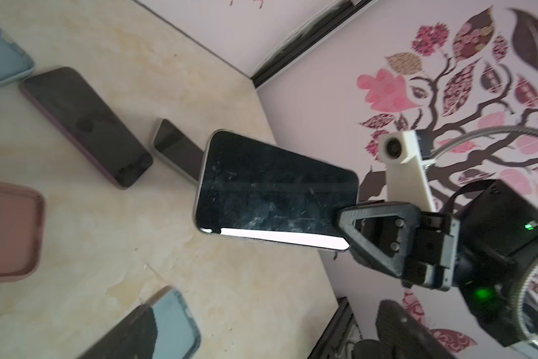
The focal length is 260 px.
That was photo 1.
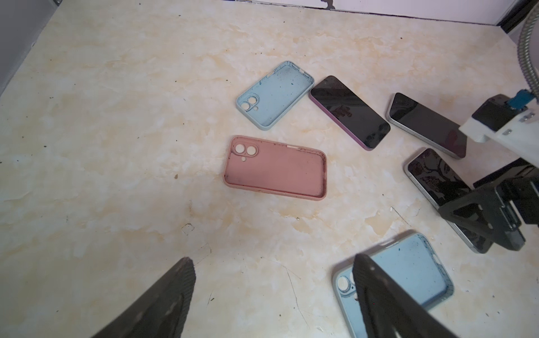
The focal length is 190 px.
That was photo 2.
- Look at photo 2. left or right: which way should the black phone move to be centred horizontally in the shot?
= left
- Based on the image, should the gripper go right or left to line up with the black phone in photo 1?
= left
